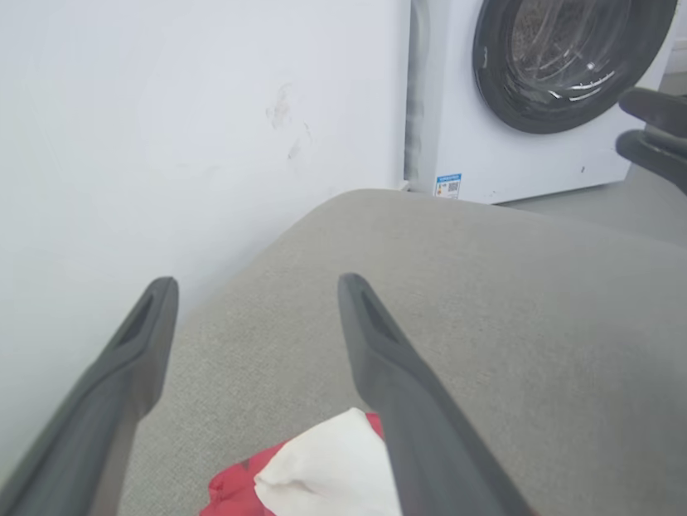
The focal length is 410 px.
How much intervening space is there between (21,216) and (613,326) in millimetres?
605

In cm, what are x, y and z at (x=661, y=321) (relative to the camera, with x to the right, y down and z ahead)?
(29.0, 5.8, 41.3)

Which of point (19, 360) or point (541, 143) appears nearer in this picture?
point (19, 360)

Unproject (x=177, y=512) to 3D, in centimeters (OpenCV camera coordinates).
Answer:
(-11.0, 17.1, 25.6)

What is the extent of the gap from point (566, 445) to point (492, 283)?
7.38 inches

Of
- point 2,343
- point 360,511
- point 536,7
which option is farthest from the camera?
point 536,7

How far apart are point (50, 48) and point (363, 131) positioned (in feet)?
2.43

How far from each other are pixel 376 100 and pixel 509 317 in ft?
2.55

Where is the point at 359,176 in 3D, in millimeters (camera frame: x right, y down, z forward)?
(36, -209, 1057)

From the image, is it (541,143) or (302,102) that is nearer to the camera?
(302,102)

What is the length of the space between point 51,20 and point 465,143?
1077 millimetres

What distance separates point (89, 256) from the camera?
1.542 ft

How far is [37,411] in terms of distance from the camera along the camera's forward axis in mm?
451

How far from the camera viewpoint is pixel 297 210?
0.85m

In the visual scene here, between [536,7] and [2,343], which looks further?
[536,7]

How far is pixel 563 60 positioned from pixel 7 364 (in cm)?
132.6

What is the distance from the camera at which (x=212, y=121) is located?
0.60m

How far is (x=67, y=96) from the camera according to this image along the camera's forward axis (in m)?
0.41

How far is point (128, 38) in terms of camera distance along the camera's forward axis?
0.46 meters

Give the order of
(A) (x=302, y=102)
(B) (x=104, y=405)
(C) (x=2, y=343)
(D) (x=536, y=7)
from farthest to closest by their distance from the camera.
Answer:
(D) (x=536, y=7) > (A) (x=302, y=102) > (C) (x=2, y=343) > (B) (x=104, y=405)

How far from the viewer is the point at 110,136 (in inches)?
18.23

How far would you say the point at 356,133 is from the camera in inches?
39.32

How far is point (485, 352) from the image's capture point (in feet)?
1.24
